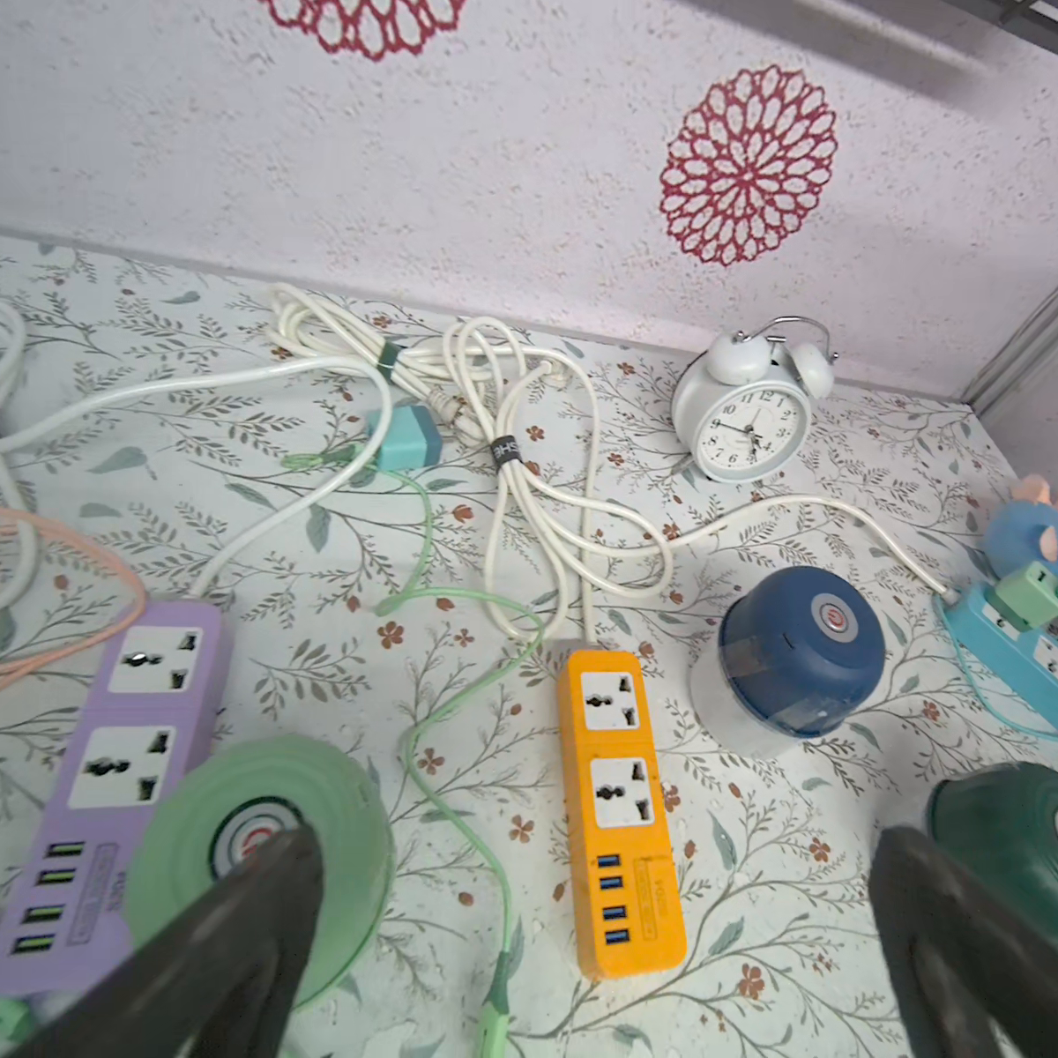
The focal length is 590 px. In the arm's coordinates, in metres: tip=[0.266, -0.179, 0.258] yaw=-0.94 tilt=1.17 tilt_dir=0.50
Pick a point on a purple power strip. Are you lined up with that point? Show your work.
Purple power strip: at (116, 788)
Spot straight below the gripper: (450, 974)
Error right in the picture ≈ -0.158 m
Error up in the picture ≈ 0.057 m
Picture right, in the arm's axes = (cos(yaw), sin(yaw)) = (cos(-0.94), sin(-0.94)) = (0.590, -0.808)
Picture up, in the arm's axes = (-sin(yaw), cos(yaw)) = (0.808, 0.590)
Move = error right * picture right + error up * picture up = -0.158 * (0.590, -0.808) + 0.057 * (0.808, 0.590) = (-0.047, 0.161) m
Target = tip + move = (0.266, -0.179) + (-0.047, 0.161) = (0.219, -0.018) m
Distance to move = sqrt((-0.047)^2 + 0.161^2) = 0.168 m
Lined up (within 0.02 m)? 0.168 >= 0.02, so no
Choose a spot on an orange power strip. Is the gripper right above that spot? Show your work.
Orange power strip: at (614, 807)
Spot straight below the gripper: (450, 974)
Error right in the picture ≈ 0.072 m
Error up in the picture ≈ 0.069 m
Picture right, in the arm's axes = (cos(yaw), sin(yaw)) = (cos(-0.94), sin(-0.94)) = (0.590, -0.808)
Picture up, in the arm's axes = (-sin(yaw), cos(yaw)) = (0.808, 0.590)
Move = error right * picture right + error up * picture up = 0.072 * (0.590, -0.808) + 0.069 * (0.808, 0.590) = (0.098, -0.017) m
Target = tip + move = (0.266, -0.179) + (0.098, -0.017) = (0.364, -0.196) m
Distance to move = sqrt(0.098^2 + (-0.017)^2) = 0.099 m
Lined up (within 0.02 m)? 0.099 >= 0.02, so no
